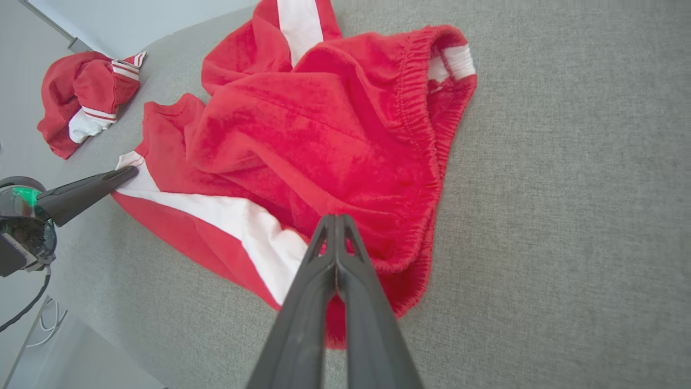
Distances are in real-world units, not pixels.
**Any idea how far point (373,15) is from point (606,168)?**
212 millimeters

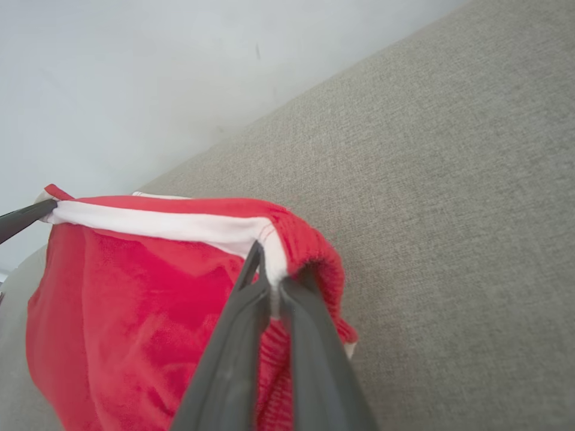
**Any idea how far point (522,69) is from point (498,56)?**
19 millimeters

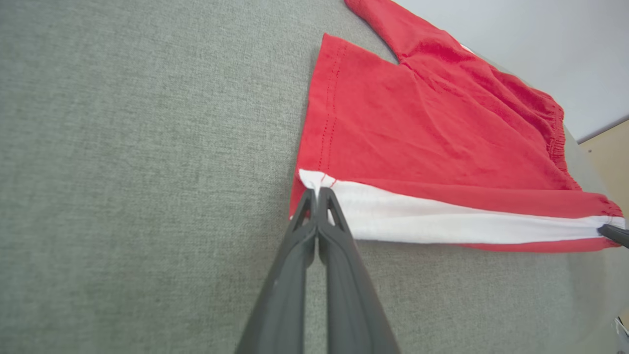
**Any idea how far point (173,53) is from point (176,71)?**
12 millimeters

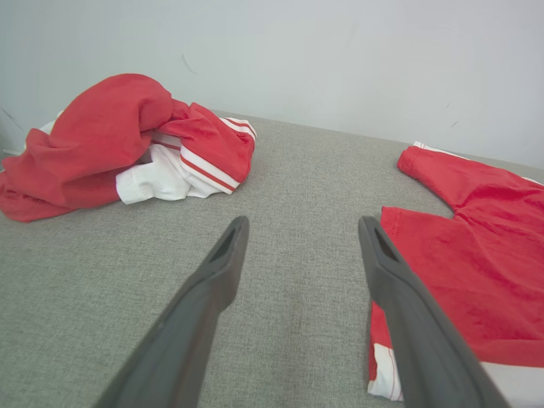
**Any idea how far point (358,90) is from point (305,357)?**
499 millimeters

